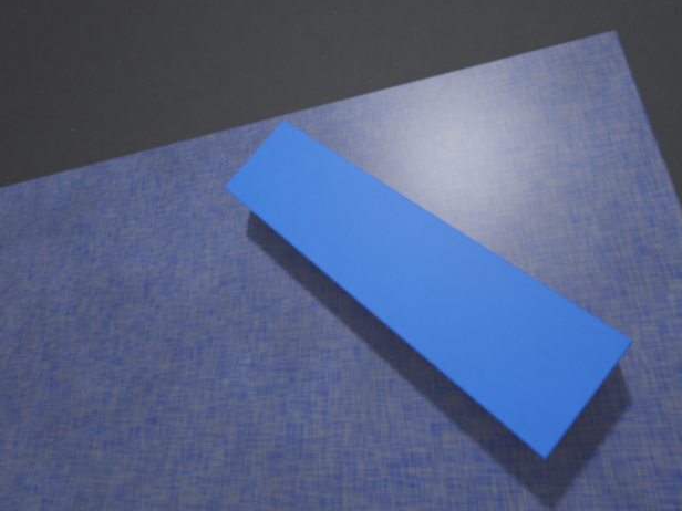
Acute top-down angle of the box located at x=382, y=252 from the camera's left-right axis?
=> 43 degrees.
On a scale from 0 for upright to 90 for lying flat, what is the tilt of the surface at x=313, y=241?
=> 90 degrees.
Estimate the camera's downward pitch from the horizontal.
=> 61 degrees.
